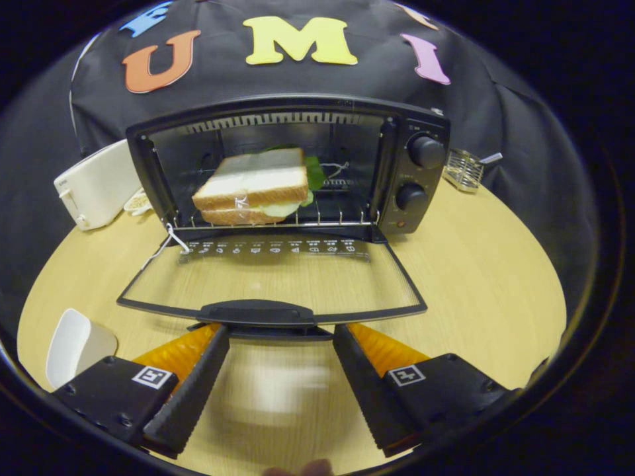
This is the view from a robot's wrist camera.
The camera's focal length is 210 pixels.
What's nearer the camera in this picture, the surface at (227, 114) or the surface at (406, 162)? the surface at (227, 114)
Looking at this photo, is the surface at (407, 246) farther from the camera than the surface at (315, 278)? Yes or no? yes
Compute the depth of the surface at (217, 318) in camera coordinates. 12.5 cm
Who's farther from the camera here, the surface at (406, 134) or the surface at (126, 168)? the surface at (126, 168)
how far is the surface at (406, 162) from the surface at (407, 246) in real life 12.4 cm
